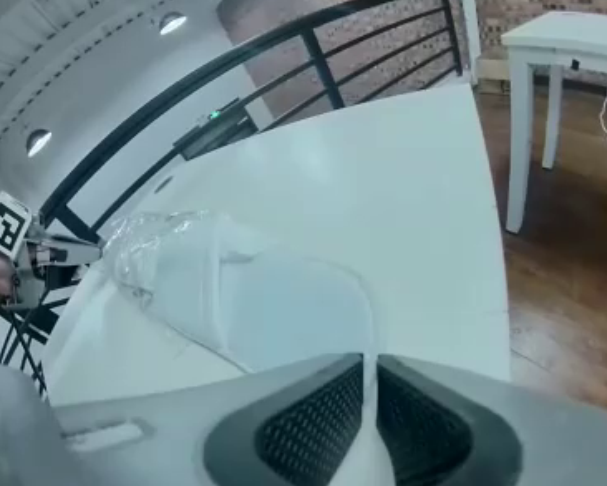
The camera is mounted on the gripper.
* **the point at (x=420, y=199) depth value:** 17.9 cm
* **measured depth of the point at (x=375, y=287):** 15.2 cm
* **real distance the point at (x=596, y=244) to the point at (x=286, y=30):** 170.5 cm
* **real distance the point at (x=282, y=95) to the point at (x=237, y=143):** 547.5 cm
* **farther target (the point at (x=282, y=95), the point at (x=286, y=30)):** the point at (x=282, y=95)
